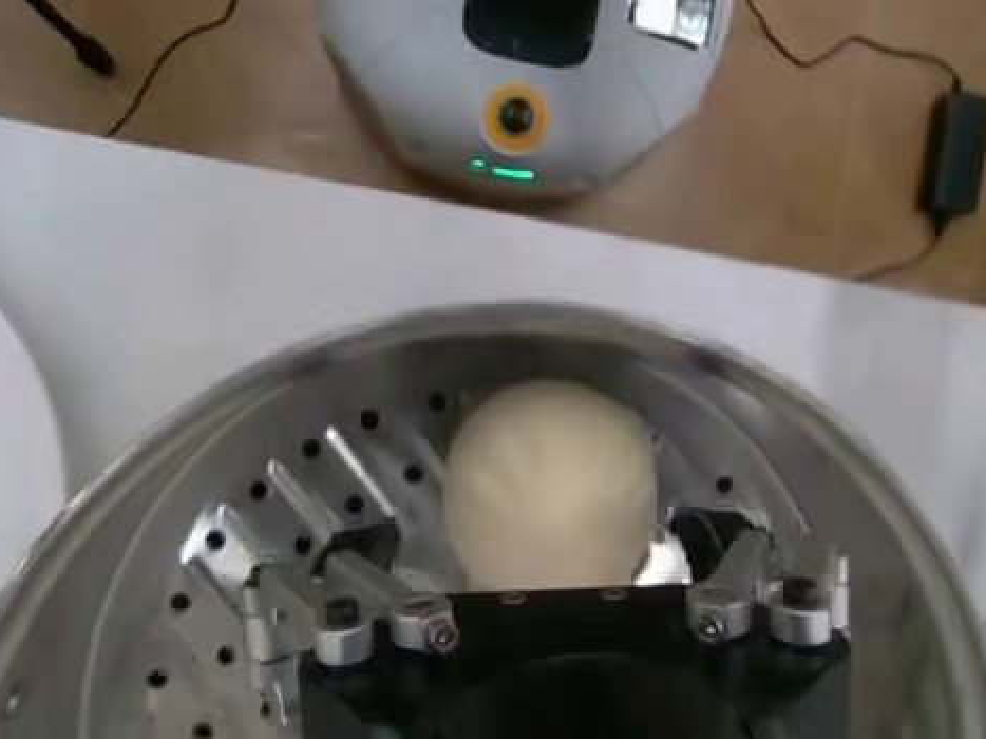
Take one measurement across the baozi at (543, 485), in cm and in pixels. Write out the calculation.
Real span ≈ 7.5 cm
Edge pixels: (444, 485), (655, 485)
Span in the image = 655 - 444 = 211 px
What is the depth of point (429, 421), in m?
0.248
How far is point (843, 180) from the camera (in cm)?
122.4
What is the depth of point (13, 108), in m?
1.042
